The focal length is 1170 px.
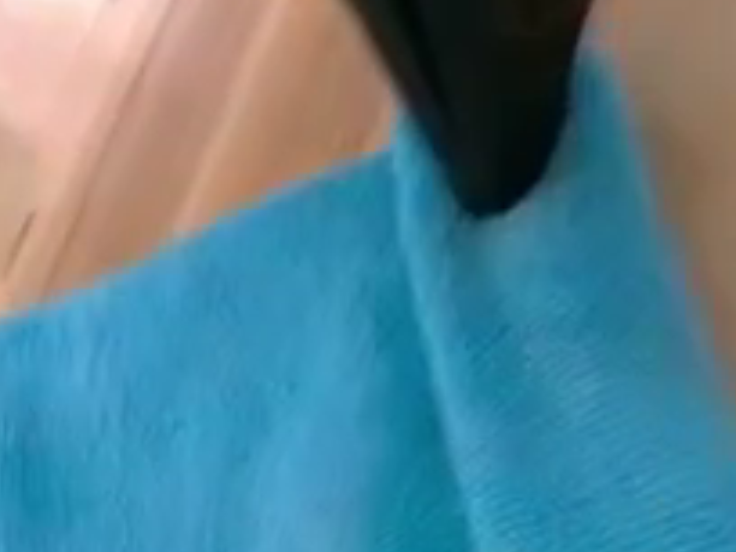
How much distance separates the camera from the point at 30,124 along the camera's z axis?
0.32 m

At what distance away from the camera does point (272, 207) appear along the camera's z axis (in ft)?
0.80

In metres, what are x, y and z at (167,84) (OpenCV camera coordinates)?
(-0.045, -0.044, 0.294)

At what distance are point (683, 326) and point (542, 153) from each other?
4.1 centimetres

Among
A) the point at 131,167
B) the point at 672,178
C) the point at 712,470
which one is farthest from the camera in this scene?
the point at 131,167

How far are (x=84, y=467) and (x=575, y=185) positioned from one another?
112 millimetres

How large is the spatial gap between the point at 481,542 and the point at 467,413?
22mm

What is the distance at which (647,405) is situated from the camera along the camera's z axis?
174 mm

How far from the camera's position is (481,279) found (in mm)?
202

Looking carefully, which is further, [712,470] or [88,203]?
[88,203]

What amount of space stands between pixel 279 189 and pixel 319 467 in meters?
0.07

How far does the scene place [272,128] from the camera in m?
0.27

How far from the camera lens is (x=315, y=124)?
259 millimetres

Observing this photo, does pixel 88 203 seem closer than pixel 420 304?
No

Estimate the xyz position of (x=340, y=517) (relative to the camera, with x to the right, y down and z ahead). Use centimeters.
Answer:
(-0.4, 4.1, 19.9)

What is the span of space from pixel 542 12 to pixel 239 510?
0.331 feet

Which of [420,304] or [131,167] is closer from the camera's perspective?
[420,304]

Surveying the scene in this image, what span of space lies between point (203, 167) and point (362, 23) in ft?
0.28

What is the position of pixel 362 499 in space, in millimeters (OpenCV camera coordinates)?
(0, 38, 198)

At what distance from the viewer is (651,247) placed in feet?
0.62

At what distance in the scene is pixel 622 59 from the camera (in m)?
0.22

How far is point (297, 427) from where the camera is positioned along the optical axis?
0.703 feet

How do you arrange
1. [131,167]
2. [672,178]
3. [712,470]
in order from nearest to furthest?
[712,470]
[672,178]
[131,167]
